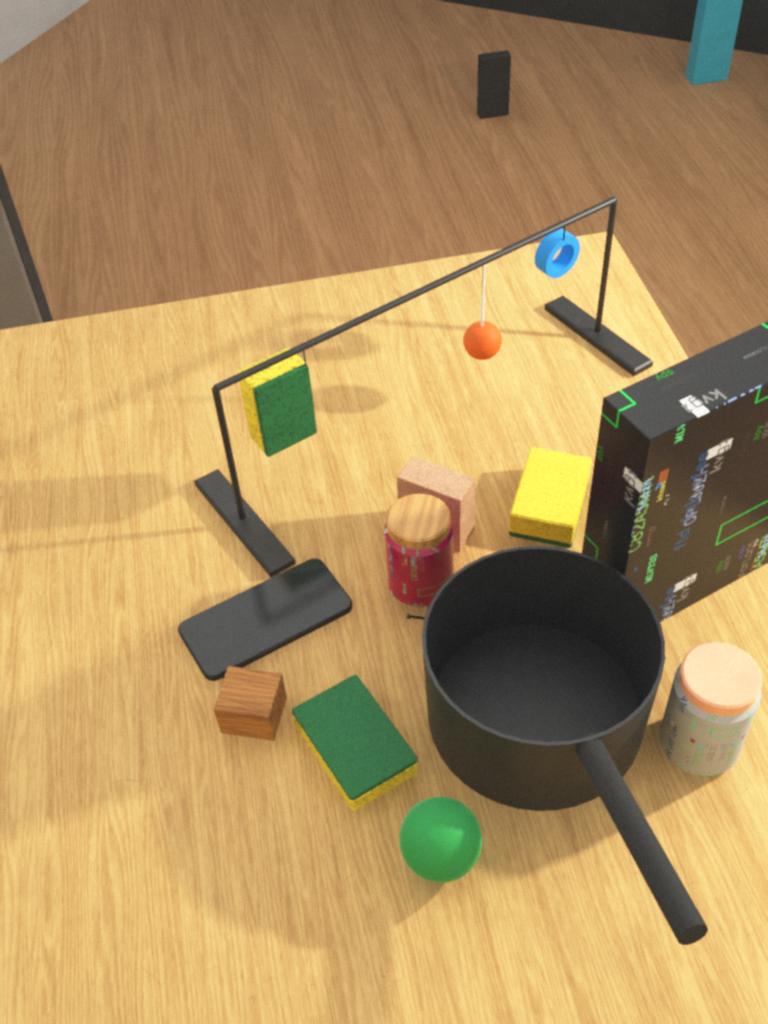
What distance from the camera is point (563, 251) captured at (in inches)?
48.51

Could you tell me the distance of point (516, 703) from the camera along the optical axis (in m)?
1.01

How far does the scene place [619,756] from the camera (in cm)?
90.8

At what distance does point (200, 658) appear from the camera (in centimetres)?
105.1

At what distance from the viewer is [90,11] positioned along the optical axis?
4.16 meters

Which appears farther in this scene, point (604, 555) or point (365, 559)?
point (365, 559)

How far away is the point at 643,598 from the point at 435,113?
9.608ft

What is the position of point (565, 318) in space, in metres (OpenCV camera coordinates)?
(0.222, -0.237, 1.358)

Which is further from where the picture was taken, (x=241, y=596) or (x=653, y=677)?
(x=241, y=596)

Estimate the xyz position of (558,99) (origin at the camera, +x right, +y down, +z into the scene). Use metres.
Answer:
(0.561, -1.327, 3.566)

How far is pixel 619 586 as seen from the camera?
38.10 inches

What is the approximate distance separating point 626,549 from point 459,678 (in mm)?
203

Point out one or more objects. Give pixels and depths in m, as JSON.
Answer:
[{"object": "block", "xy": [250, 703], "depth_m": 0.976}, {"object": "sponge", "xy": [550, 497], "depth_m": 1.131}]

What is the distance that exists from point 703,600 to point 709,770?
0.640 feet

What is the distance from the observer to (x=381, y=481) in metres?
1.21

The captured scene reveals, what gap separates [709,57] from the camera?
3524 millimetres

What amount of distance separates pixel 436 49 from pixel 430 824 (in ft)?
11.46

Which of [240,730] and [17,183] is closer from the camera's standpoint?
[240,730]
